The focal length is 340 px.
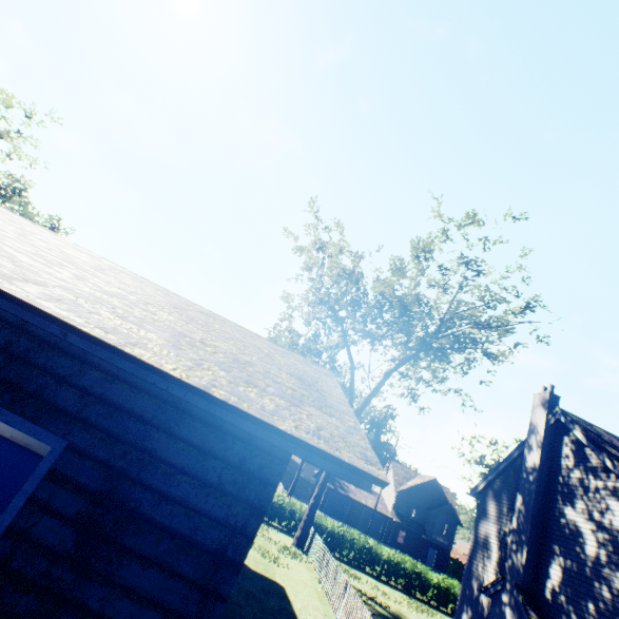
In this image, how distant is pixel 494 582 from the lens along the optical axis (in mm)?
13878

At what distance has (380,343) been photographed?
28.4m

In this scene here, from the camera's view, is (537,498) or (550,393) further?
(550,393)

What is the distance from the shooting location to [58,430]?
11.4ft

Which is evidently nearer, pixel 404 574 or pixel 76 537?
pixel 76 537

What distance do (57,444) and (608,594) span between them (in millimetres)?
15994

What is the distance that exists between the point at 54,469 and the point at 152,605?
1.55 m

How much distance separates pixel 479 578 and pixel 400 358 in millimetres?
14487

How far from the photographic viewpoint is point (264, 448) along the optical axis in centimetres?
368

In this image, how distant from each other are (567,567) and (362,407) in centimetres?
1352

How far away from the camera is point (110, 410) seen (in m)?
3.61

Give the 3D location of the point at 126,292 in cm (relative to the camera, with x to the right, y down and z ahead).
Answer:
(-284, -26, 536)

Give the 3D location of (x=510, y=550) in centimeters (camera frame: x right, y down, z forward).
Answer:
(851, 1019, 1402)

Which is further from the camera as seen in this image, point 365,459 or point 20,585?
point 20,585

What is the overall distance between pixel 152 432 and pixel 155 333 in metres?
1.03

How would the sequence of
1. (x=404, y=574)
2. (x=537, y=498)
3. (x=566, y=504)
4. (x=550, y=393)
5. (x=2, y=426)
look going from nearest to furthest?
1. (x=2, y=426)
2. (x=566, y=504)
3. (x=537, y=498)
4. (x=550, y=393)
5. (x=404, y=574)

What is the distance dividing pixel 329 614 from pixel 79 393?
49.4ft

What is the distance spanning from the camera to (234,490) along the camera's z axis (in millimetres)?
3500

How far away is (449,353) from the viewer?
75.0 feet

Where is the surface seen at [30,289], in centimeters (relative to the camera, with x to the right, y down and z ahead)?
(-236, -17, 294)

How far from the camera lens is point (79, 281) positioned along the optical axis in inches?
174

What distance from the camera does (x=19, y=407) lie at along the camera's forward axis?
3.51 meters

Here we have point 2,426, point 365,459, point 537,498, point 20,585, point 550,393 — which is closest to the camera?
point 365,459
